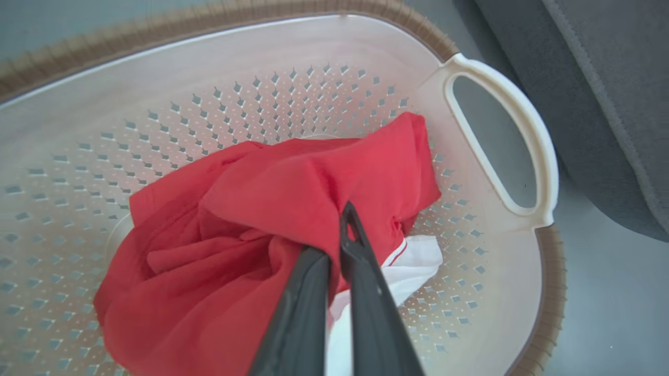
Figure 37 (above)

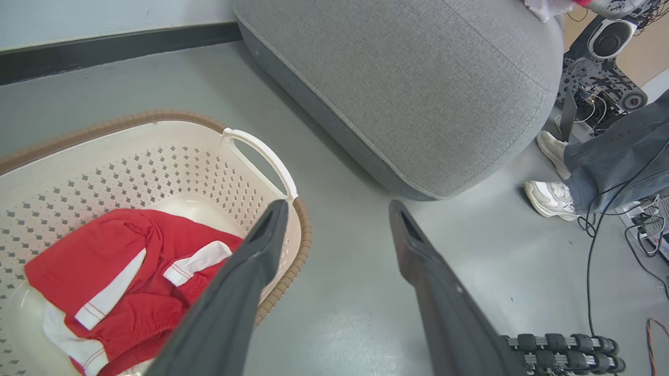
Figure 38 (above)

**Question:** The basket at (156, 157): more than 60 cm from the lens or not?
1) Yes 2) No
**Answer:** 2

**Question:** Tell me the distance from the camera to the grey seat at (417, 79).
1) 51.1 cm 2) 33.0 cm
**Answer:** 2

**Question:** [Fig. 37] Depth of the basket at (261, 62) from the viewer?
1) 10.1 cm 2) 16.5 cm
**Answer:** 2

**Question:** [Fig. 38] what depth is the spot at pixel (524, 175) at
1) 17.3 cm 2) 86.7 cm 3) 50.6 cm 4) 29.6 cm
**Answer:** 2

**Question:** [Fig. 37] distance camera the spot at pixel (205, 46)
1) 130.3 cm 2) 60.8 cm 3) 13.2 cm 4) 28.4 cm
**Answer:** 3

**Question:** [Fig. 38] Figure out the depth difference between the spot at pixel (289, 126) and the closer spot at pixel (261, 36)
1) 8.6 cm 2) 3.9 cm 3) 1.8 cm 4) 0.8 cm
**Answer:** 1

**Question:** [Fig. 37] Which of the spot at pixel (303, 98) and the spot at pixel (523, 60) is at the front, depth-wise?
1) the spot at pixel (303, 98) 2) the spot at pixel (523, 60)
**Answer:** 1

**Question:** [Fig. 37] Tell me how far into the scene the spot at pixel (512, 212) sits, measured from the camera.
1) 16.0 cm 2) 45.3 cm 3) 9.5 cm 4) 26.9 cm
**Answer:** 1

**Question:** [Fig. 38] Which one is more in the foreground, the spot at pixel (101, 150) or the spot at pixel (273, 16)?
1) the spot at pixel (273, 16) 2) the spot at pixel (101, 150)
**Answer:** 2

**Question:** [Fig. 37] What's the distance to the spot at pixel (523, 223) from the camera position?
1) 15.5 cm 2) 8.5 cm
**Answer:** 1

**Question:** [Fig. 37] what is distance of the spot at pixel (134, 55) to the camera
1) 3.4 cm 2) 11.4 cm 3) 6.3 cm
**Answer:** 2

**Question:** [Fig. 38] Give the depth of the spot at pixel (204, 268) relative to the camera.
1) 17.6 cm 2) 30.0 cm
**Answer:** 2

